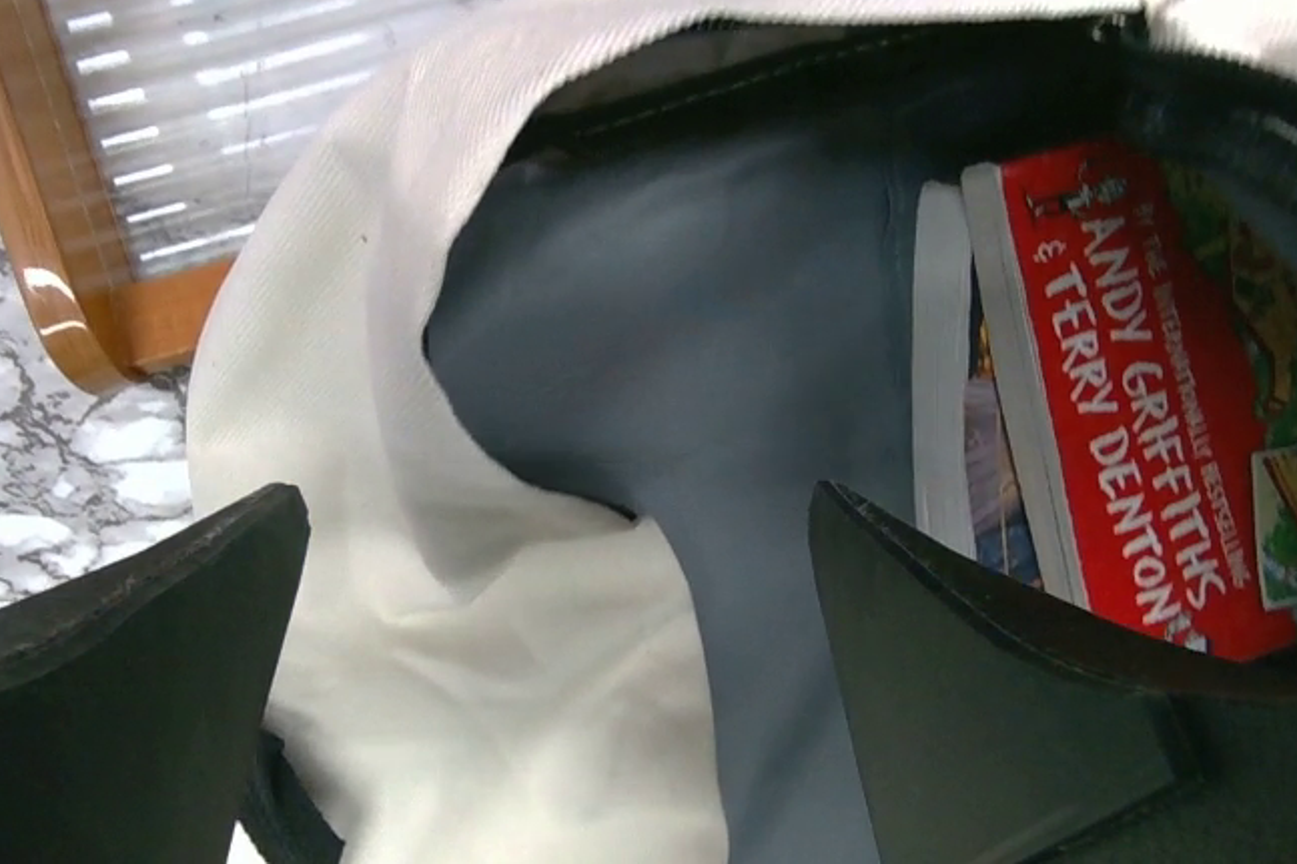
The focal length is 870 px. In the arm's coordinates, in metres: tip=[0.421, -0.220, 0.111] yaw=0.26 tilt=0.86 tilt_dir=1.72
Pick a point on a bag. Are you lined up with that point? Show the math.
Bag: pixel (562, 321)
Going straight down, the gripper lands at: (531, 464)
Error right in the picture ≈ 0.007 m
Error up in the picture ≈ 0.035 m
Picture right, in the arm's axes = (cos(yaw), sin(yaw)) = (cos(0.26), sin(0.26)) = (0.966, 0.257)
Picture up, in the arm's axes = (-sin(yaw), cos(yaw)) = (-0.257, 0.966)
Move = error right × picture right + error up × picture up = 0.007 × (0.966, 0.257) + 0.035 × (-0.257, 0.966) = (-0.002, 0.036) m
Goal = tip + move = (0.421, -0.220) + (-0.002, 0.036) = (0.419, -0.184) m
Distance to move = √((-0.002)² + 0.036²) = 0.036 m
Lined up (within 0.02 m)? 0.036 ≥ 0.02, so no
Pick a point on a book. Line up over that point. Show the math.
Book: pixel (1223, 472)
Going straight down, the gripper lands at: (531, 464)
Error right in the picture ≈ 0.150 m
Error up in the picture ≈ 0.000 m
Picture right, in the arm's axes = (cos(yaw), sin(yaw)) = (cos(0.26), sin(0.26)) = (0.966, 0.257)
Picture up, in the arm's axes = (-sin(yaw), cos(yaw)) = (-0.257, 0.966)
Move = error right × picture right + error up × picture up = 0.150 × (0.966, 0.257) + 0.000 × (-0.257, 0.966) = (0.145, 0.039) m
Goal = tip + move = (0.421, -0.220) + (0.145, 0.039) = (0.566, -0.181) m
Distance to move = √(0.145² + 0.039²) = 0.150 m
Lined up before the move (within 0.02 m)? 0.150 ≥ 0.02, so no
